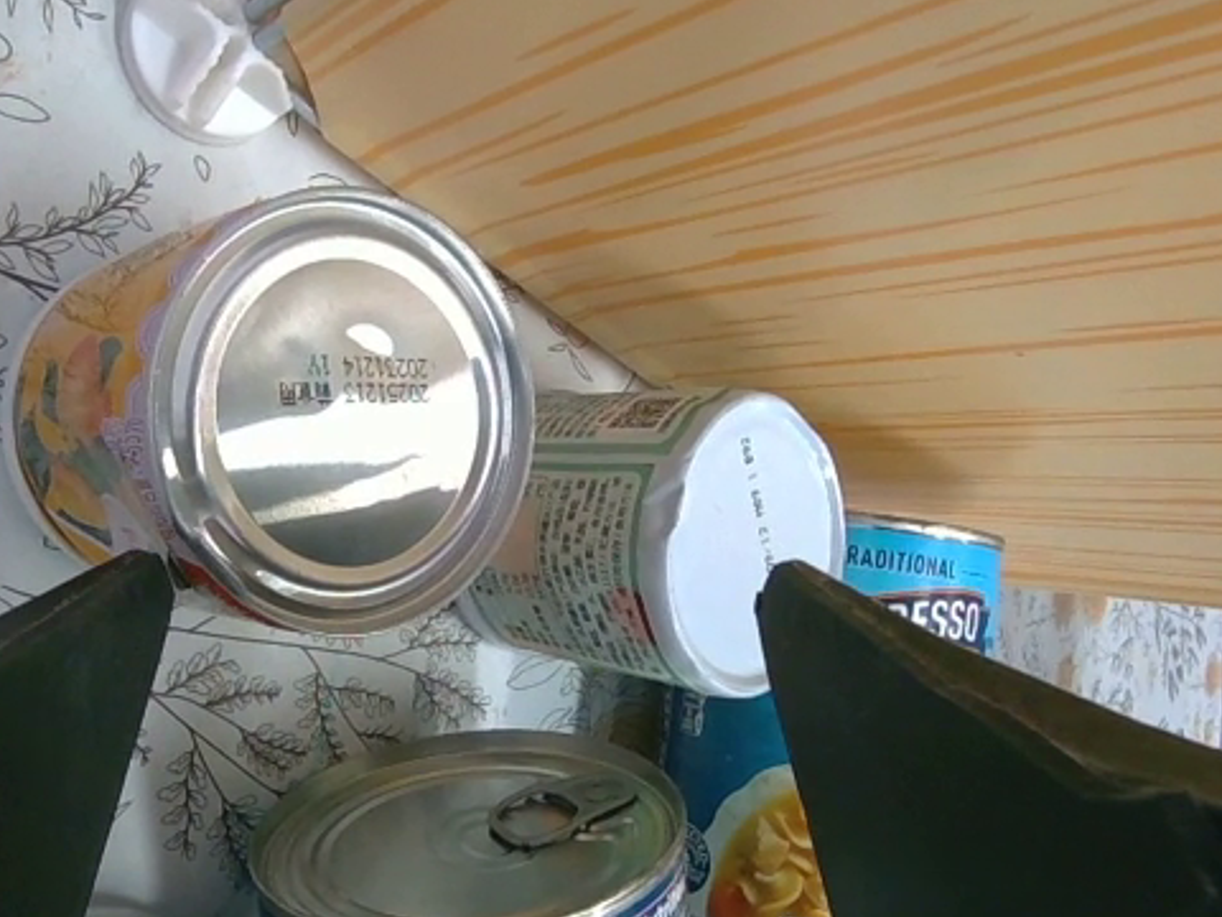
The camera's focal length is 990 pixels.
Operator: Someone told to hand over the right one of the white cap seen at (197,72) and the pull-tab lid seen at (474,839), as seen in this photo, gives the white cap seen at (197,72). Was that wrong?
Robot: yes
Operator: Suppose a pointer is wrongly resting on the pull-tab lid instead of the white cap seen at (197,72). To fix it, should it slide left or right in the picture?
Robot: left
Operator: If this picture were rotated 90 degrees counterclockwise, which of the white cap seen at (197,72) or the pull-tab lid would be further left?
Robot: the white cap
